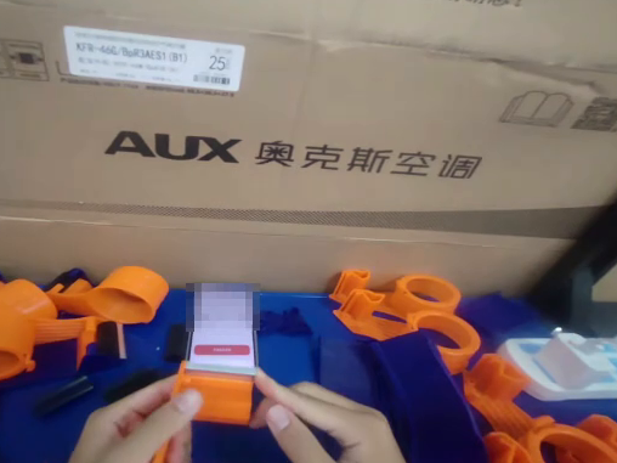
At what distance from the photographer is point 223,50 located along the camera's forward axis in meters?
0.296

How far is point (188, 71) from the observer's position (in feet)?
0.997

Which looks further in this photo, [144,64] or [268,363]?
[268,363]

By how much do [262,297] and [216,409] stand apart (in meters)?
0.229

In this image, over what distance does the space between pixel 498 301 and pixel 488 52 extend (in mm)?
466

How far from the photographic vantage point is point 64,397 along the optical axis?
0.353 meters

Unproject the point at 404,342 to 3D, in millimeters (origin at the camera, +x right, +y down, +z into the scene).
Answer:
(93, 148, 438)

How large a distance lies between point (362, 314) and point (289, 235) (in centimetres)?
15.7

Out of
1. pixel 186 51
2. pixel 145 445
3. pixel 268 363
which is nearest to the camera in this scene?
pixel 145 445

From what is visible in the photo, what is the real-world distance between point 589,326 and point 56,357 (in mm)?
686

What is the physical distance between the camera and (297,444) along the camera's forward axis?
268 mm

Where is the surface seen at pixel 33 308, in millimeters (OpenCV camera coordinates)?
(-288, 107, 380)

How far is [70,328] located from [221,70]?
0.380 meters

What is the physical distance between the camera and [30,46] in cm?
26.3

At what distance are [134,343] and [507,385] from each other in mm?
392

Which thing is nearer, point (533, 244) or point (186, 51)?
point (186, 51)

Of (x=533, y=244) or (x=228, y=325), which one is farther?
(x=533, y=244)

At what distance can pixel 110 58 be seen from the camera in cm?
28.1

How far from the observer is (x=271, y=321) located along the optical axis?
0.488m

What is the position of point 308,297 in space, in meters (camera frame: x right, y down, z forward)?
(-0.005, 0.114, 0.532)

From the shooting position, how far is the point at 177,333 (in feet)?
1.464

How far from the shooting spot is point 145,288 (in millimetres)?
425

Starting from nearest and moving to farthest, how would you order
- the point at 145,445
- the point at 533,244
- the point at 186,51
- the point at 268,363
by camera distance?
the point at 145,445
the point at 186,51
the point at 268,363
the point at 533,244
